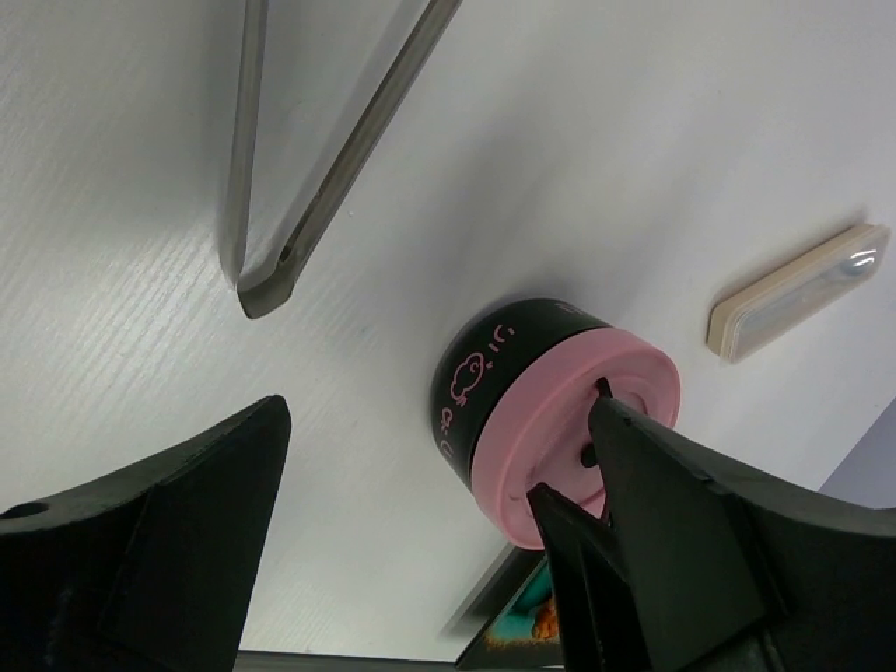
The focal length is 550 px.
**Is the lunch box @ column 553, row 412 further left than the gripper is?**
No

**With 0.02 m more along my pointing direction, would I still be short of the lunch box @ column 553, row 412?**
Yes

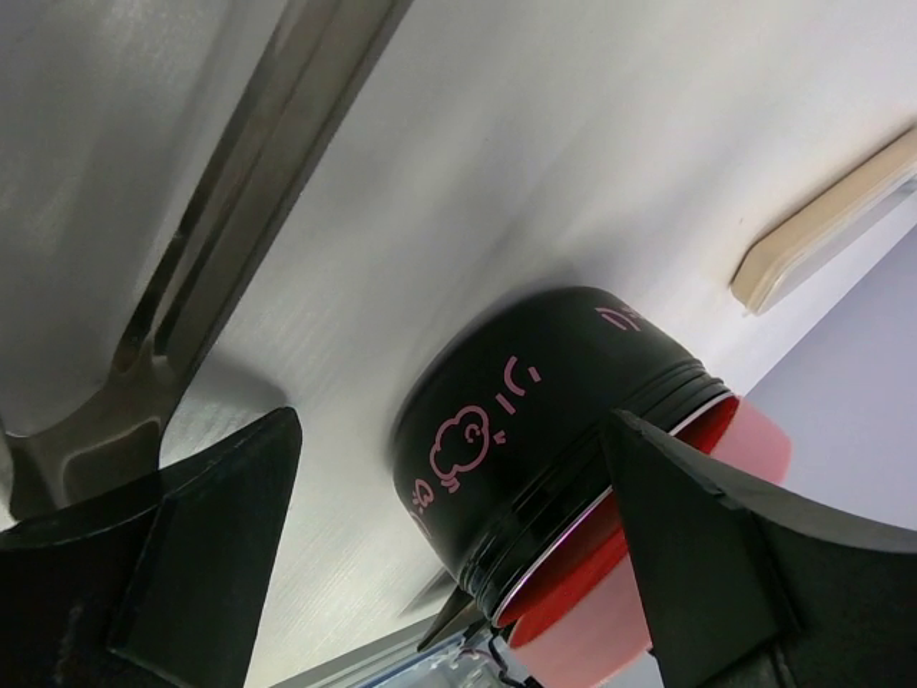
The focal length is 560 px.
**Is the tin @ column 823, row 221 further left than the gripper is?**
No

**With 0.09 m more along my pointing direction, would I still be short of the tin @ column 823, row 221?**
Yes

